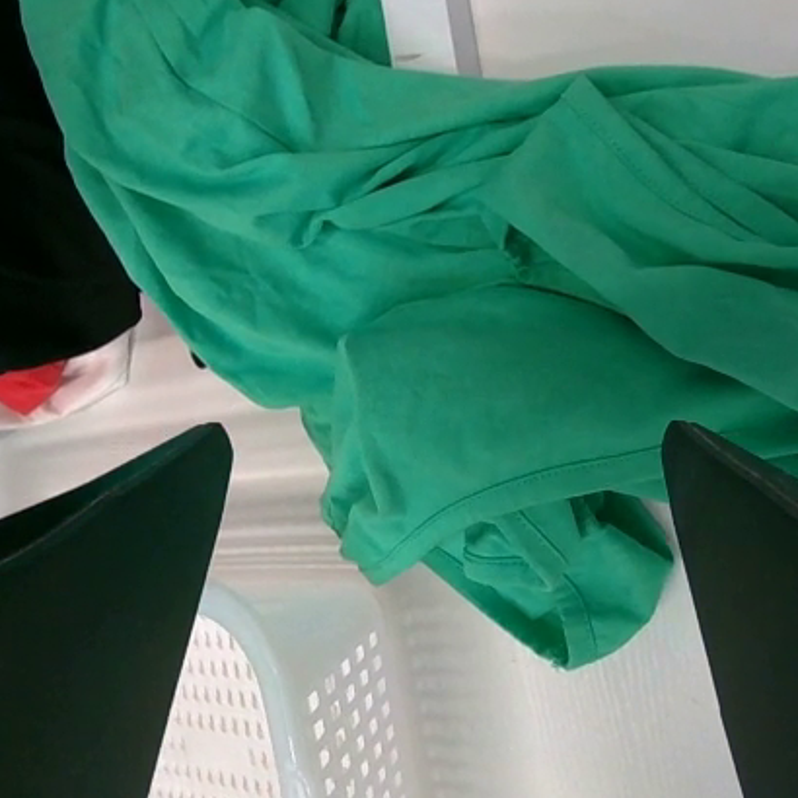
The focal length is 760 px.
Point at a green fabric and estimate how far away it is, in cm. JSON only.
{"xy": [493, 279], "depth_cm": 26.7}
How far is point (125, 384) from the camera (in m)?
0.439
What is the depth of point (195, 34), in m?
0.263
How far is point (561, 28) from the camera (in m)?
0.286
